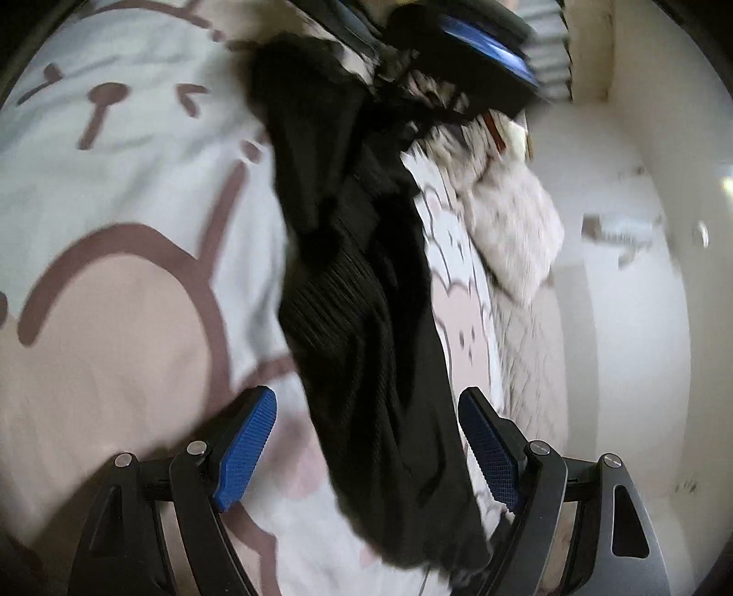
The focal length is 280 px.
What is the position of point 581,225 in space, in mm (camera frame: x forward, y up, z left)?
(989, 408, -983)

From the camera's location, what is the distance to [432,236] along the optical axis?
423mm

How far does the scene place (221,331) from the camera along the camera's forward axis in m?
0.11

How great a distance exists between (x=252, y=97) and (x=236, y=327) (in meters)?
0.15

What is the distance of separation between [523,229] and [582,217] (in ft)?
2.24

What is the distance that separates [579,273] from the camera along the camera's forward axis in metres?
1.01

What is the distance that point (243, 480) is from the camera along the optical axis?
7.2cm

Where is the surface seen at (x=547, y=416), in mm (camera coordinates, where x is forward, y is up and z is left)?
(749, -340, -588)

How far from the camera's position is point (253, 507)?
0.10m

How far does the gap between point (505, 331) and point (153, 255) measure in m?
0.82

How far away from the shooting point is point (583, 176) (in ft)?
3.10

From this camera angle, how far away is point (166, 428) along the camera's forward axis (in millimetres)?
83

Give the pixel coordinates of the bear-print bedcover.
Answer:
(115, 229)

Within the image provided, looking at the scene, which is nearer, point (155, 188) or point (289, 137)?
point (155, 188)

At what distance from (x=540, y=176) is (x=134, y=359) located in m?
1.53

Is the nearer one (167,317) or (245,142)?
(167,317)

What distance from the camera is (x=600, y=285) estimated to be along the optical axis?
95.6cm

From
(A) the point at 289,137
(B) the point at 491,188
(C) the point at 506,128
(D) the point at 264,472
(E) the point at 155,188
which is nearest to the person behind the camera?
(E) the point at 155,188
